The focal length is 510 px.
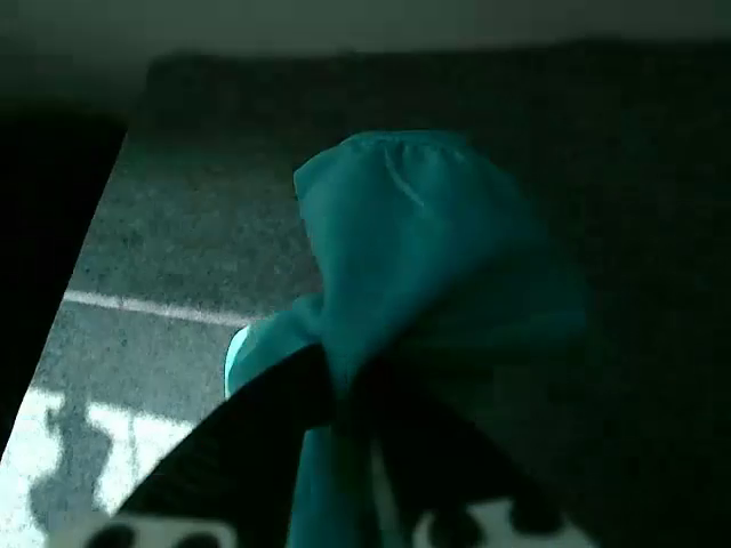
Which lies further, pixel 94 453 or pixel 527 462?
pixel 94 453

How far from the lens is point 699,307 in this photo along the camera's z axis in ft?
0.966

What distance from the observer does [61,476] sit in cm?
37.4

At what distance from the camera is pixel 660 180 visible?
323mm

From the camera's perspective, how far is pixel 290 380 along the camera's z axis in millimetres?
122

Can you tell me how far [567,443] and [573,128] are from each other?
0.205 meters

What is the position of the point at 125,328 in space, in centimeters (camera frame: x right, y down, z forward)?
(-18.4, 4.1, 40.0)

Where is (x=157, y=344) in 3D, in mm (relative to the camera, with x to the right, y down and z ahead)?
(-154, 52, 387)

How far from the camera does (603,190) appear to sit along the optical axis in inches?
13.06

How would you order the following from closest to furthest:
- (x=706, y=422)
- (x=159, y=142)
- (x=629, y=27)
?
1. (x=706, y=422)
2. (x=629, y=27)
3. (x=159, y=142)

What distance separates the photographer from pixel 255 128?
1.410 ft

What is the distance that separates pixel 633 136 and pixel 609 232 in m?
0.070

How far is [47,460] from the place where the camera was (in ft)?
1.253

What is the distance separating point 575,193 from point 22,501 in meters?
0.448

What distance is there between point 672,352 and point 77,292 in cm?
43.1

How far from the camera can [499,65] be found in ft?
1.259

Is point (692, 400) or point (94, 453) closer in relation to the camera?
point (692, 400)
